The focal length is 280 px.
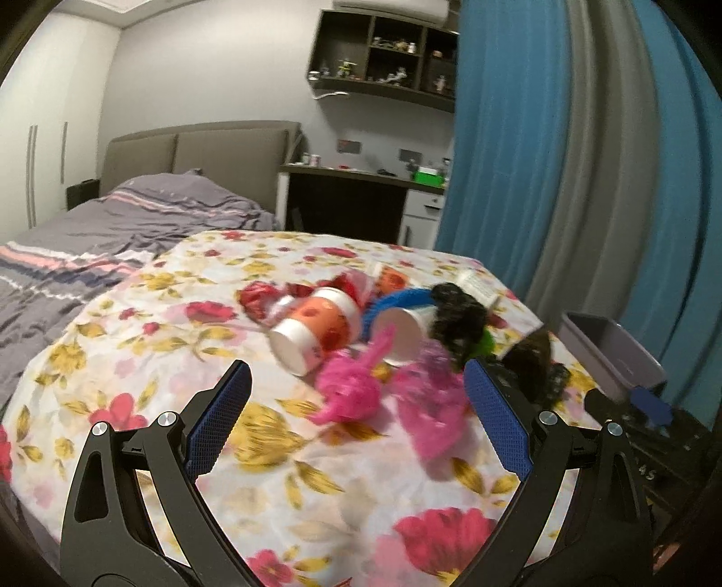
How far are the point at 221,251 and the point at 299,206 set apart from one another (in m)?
1.286

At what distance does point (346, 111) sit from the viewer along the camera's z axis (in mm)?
1713

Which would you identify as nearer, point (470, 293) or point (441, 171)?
point (470, 293)

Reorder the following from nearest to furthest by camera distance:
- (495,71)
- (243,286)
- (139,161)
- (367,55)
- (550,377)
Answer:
(550,377)
(243,286)
(495,71)
(367,55)
(139,161)

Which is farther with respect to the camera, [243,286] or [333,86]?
[333,86]

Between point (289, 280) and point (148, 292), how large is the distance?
0.816 ft

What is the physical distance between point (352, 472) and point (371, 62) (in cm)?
208.4

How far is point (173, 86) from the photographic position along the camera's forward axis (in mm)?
1444

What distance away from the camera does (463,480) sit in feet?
0.574

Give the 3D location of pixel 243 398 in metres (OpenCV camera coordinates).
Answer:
(-0.046, 0.044, 0.098)

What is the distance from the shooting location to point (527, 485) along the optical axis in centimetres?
4.3

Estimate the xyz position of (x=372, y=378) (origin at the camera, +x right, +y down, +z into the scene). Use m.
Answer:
(0.013, 0.076, 0.223)

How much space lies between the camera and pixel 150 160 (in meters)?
1.493

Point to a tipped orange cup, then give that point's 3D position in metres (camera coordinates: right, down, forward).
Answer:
[316, 332], at (-0.039, 0.042, 0.259)

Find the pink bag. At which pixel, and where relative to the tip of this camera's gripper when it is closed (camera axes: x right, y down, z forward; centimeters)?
[350, 391], offset (-0.5, 4.6, 7.6)

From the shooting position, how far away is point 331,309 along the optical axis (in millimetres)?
280

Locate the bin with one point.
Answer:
[614, 350]

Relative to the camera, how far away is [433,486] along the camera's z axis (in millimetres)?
171

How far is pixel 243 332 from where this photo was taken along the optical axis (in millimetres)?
316

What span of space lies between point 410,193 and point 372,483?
1.477 metres
